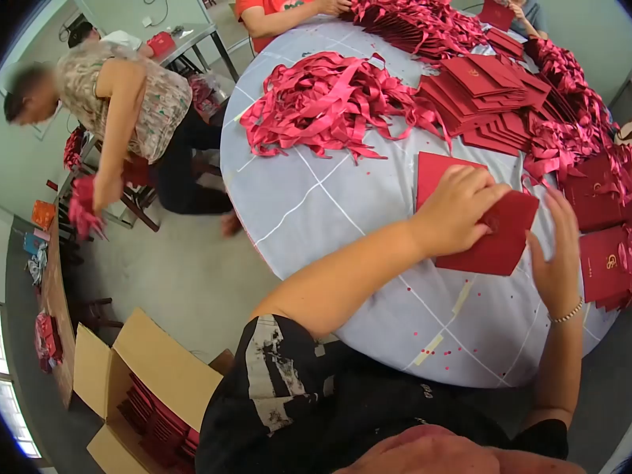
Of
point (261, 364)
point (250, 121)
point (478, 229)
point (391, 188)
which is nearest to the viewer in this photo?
point (261, 364)

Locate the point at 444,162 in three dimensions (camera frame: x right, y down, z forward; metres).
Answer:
(0.228, -0.135, 0.377)

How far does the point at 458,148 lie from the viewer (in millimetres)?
387

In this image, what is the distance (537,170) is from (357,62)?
0.43 meters

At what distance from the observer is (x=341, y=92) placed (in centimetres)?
39.0

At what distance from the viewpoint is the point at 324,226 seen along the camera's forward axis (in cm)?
38.7

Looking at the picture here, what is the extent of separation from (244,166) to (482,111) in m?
0.48

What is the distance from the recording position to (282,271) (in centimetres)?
37.3

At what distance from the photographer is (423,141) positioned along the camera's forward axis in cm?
40.5

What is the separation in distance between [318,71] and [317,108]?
99 mm

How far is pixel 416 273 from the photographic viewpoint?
339 mm

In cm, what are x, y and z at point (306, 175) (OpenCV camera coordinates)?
(-1.7, -10.8, 42.0)

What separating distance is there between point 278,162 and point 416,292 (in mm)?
333

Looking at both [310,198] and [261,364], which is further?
[310,198]

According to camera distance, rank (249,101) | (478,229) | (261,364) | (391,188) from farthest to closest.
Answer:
1. (249,101)
2. (391,188)
3. (478,229)
4. (261,364)

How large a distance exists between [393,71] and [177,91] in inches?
27.21

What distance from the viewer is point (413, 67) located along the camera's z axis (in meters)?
0.48

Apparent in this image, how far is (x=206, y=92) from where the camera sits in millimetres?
1651

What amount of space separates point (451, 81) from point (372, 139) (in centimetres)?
24.0

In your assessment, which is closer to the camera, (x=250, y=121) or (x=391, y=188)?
(x=391, y=188)

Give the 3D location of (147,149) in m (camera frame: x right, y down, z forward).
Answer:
(-0.594, -0.303, 0.661)

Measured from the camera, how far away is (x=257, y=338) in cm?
24.7
